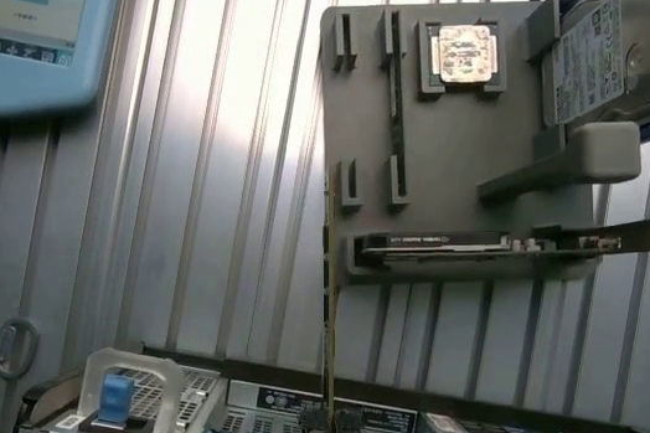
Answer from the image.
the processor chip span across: 4.3 cm.
